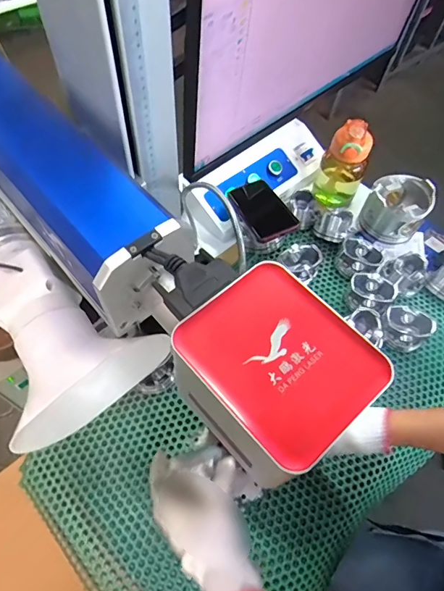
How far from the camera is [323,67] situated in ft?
3.345

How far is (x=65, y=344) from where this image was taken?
39.6 centimetres

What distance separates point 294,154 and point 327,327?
0.703 m

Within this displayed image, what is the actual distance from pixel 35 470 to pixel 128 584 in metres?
0.194

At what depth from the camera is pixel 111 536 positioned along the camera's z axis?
20.48 inches

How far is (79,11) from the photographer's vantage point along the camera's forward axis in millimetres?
342

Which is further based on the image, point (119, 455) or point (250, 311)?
point (119, 455)

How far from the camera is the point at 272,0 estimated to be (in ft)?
3.093

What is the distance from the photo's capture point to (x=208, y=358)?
0.836 feet

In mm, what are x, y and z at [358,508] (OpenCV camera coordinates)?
(189, 295, 568)

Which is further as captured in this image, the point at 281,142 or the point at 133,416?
the point at 281,142

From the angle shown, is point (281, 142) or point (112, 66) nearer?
point (112, 66)

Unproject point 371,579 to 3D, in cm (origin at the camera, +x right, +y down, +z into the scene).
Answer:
(23.2, 44.3, 63.8)

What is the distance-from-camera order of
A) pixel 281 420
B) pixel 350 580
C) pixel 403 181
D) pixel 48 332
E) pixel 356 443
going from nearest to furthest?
pixel 281 420, pixel 48 332, pixel 356 443, pixel 350 580, pixel 403 181

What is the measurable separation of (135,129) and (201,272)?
214 millimetres

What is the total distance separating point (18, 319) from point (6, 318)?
0.012 metres

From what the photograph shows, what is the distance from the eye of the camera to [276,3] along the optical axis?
94.9cm

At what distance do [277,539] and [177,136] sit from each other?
1.707ft

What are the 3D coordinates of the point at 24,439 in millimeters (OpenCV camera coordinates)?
(-200, 146, 407)

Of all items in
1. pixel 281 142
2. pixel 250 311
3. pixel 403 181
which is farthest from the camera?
pixel 281 142

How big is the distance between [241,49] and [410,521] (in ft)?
2.321

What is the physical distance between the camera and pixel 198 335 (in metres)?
0.264

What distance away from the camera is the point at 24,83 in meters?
0.449
